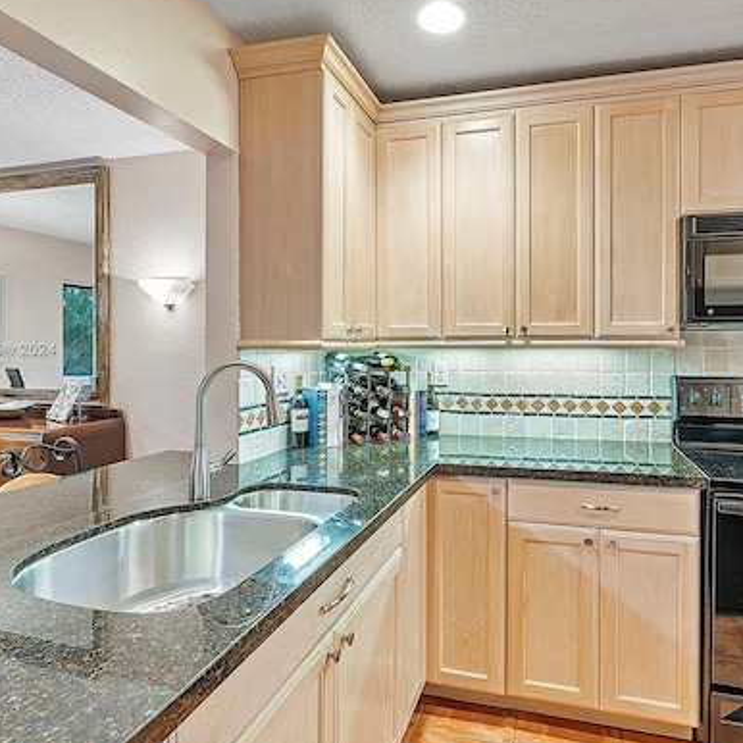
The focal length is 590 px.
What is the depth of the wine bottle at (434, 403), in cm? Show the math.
Opposite edges: (433, 370), (433, 435)
Real size ~ 30.5 cm
Apparent size = 435 - 370 = 65 px
Distance from the camera = focal length * real size / apparent size = 590 * 30.5 / 65 = 276.8 cm
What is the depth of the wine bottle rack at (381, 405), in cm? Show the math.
Opposite edges: (377, 356), (378, 441)
Real size ~ 37.1 cm
Apparent size = sqrt((378 - 377)**2 + (441 - 356)**2) = 85 px
Distance from the camera = focal length * real size / apparent size = 590 * 37.1 / 85 = 257.5 cm
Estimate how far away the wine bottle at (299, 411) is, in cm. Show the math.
Opposite edges: (302, 376), (296, 447)
Real size ~ 29.1 cm
Apparent size = sqrt((302 - 296)**2 + (447 - 376)**2) = 71 px
Distance from the camera = focal length * real size / apparent size = 590 * 29.1 / 71 = 241.8 cm
